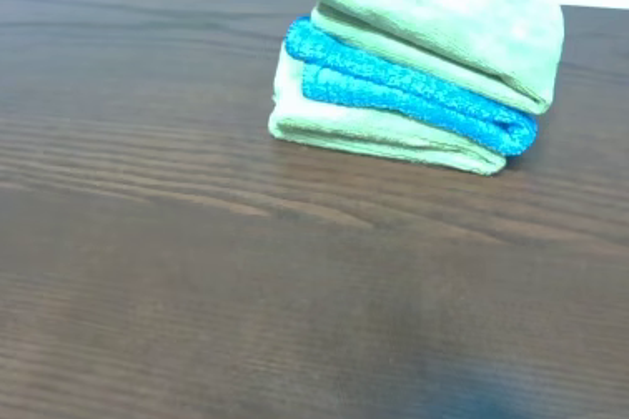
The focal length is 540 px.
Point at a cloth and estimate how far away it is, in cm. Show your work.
Pixel: (348, 78)
Edges: (286, 48), (522, 152)
Size in the image = sqrt((522 - 286)**2 + (152 - 48)**2) = 258 px
Physical size ~ 15.5 cm
Distance from the camera = focal length * physical size / size in the image = 540 * 15.5 / 258 = 32.4 cm
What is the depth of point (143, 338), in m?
0.266
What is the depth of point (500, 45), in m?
0.302
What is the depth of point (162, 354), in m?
0.260
